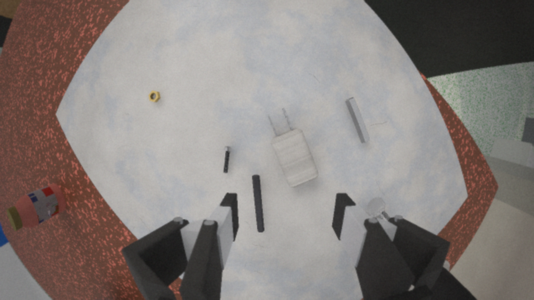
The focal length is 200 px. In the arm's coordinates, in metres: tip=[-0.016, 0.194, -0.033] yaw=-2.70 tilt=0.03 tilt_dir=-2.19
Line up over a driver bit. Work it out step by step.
Driver bit: pixel (258, 202)
Going straight down, the gripper lands at: (281, 185)
Offset right in the picture ≈ -0.020 m
Offset up in the picture ≈ -0.014 m
Picture right, in the arm's axes = (cos(yaw), sin(yaw)) = (cos(-2.70), sin(-2.70)) = (-0.904, -0.427)
Picture up, in the arm's axes = (-sin(yaw), cos(yaw)) = (0.427, -0.904)
Move = offset right × picture right + offset up × picture up = -0.020 × (-0.904, -0.427) + (-0.014) × (0.427, -0.904) = (0.012, 0.021) m
Goal = tip + move = (-0.016, 0.194) + (0.012, 0.021) = (-0.004, 0.215) m
Distance to move = √(0.012² + 0.021²) = 0.024 m
Lined up before moving (within 0.02 m)? 0.024 ≥ 0.02, so no
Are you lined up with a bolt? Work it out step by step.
Bolt: pixel (227, 158)
Going straight down, the gripper lands at: (281, 185)
Offset right in the picture ≈ -0.045 m
Offset up in the picture ≈ 0.025 m
Picture right, in the arm's axes = (cos(yaw), sin(yaw)) = (cos(-2.70), sin(-2.70)) = (-0.904, -0.427)
Picture up, in the arm's axes = (-sin(yaw), cos(yaw)) = (0.427, -0.904)
Move = offset right × picture right + offset up × picture up = -0.045 × (-0.904, -0.427) + 0.025 × (0.427, -0.904) = (0.051, -0.003) m
Goal = tip + move = (-0.016, 0.194) + (0.051, -0.003) = (0.035, 0.191) m
Distance to move = √(0.051² + (-0.003)²) = 0.051 m
Lined up (within 0.02 m)? 0.051 ≥ 0.02, so no
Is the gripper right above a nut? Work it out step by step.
Nut: pixel (152, 96)
Going straight down, the gripper lands at: (281, 185)
Offset right in the picture ≈ -0.116 m
Offset up in the picture ≈ 0.080 m
Picture right, in the arm's axes = (cos(yaw), sin(yaw)) = (cos(-2.70), sin(-2.70)) = (-0.904, -0.427)
Picture up, in the arm's axes = (-sin(yaw), cos(yaw)) = (0.427, -0.904)
Move = offset right × picture right + offset up × picture up = -0.116 × (-0.904, -0.427) + 0.080 × (0.427, -0.904) = (0.139, -0.023) m
Goal = tip + move = (-0.016, 0.194) + (0.139, -0.023) = (0.123, 0.171) m
Distance to move = √(0.139² + (-0.023)²) = 0.141 m
Lined up (within 0.02 m)? 0.141 ≥ 0.02, so no
